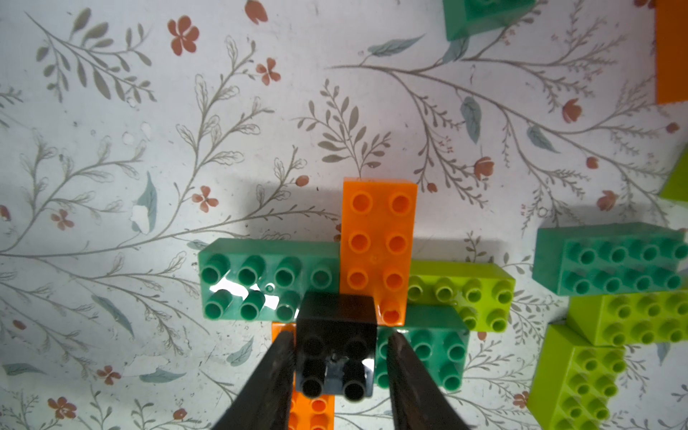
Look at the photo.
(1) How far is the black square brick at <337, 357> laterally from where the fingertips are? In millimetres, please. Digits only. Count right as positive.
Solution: -2
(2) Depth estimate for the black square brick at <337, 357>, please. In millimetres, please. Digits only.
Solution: 92
